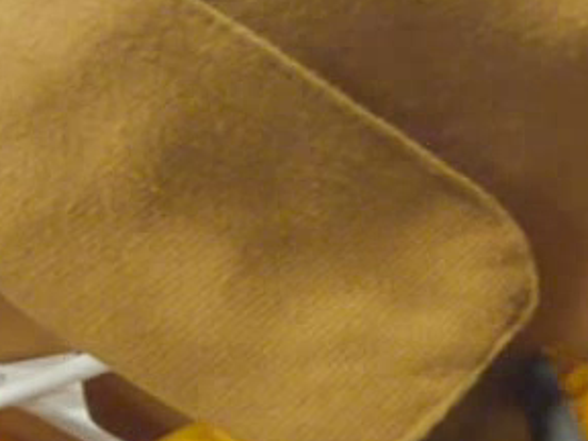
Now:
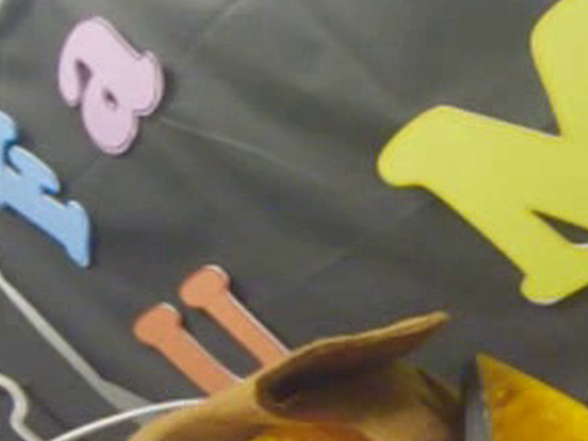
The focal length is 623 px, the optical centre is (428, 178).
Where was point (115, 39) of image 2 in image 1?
out of view
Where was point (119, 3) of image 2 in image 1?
out of view
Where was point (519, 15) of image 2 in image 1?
out of view
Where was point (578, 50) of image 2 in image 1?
out of view
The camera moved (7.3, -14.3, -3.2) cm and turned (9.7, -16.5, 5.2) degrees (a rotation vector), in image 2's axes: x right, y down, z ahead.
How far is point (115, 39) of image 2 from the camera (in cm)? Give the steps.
Match in image 1: out of view, so can't triangulate
Estimated depth: about 72.9 cm
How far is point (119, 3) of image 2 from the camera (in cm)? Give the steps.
Match in image 1: out of view, so can't triangulate
Estimated depth: about 71.6 cm
